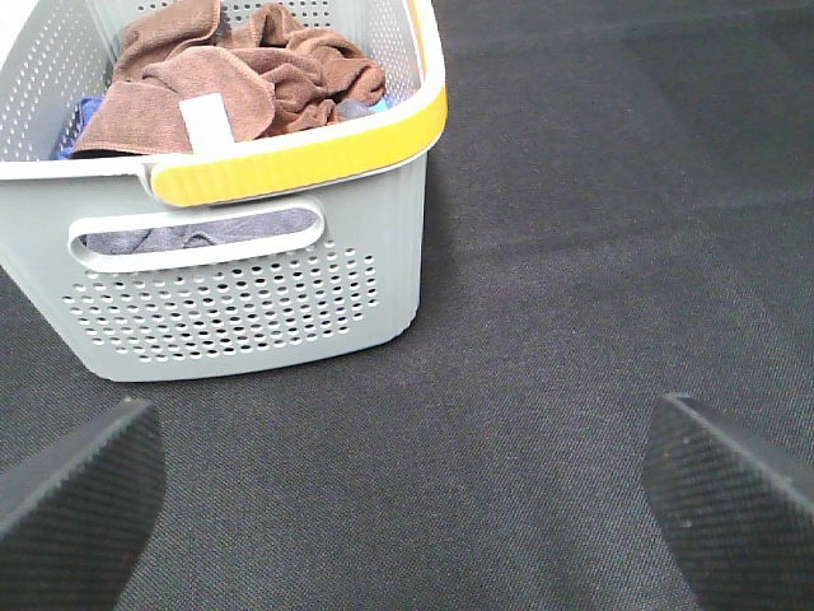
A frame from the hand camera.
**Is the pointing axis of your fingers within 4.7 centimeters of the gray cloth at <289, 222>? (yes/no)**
no

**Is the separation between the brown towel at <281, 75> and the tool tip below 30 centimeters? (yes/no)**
no

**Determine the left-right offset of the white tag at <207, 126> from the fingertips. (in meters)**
0.122 meters left

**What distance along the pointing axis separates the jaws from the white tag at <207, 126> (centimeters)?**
31.4 centimeters

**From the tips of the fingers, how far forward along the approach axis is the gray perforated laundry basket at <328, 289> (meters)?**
0.242 meters

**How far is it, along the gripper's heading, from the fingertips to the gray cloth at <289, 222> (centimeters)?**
27.1 centimeters

